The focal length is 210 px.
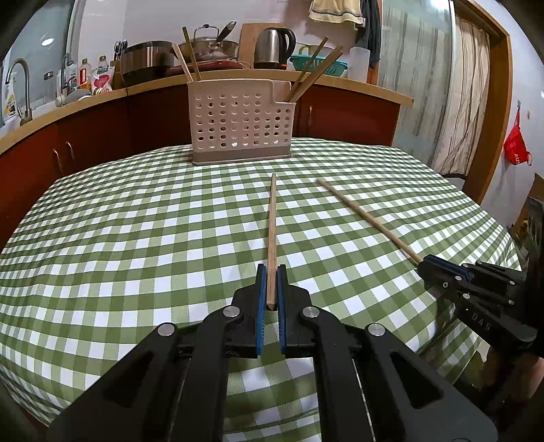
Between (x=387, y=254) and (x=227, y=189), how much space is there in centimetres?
21.3

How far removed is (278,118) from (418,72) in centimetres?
160.7

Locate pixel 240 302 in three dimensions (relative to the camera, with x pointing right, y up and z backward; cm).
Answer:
(-1.4, -3.7, -8.9)

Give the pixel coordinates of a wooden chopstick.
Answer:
(272,224)

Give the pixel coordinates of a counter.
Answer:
(102, 99)

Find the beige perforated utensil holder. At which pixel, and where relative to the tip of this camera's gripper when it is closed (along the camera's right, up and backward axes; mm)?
[238, 126], offset (-55, 188, -186)

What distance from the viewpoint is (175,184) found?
284 mm

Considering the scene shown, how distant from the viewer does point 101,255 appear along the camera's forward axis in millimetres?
161

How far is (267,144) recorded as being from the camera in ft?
1.163

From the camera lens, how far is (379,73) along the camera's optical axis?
1096mm

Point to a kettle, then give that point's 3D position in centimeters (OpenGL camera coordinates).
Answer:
(274, 48), at (0.7, 72.0, -66.3)

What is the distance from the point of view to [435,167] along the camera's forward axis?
1.325m

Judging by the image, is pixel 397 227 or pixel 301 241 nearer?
pixel 301 241

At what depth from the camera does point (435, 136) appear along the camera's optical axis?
3.936ft

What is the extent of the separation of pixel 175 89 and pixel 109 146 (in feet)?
1.128

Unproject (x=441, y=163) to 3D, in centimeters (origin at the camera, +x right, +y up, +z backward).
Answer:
(141.4, 47.3, -128.8)

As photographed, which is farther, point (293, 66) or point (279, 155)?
point (293, 66)

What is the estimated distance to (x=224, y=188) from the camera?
0.277 metres

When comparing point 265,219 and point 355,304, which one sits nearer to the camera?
point 355,304

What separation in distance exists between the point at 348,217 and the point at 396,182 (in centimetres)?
18.6

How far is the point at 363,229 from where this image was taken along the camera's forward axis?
0.728 ft
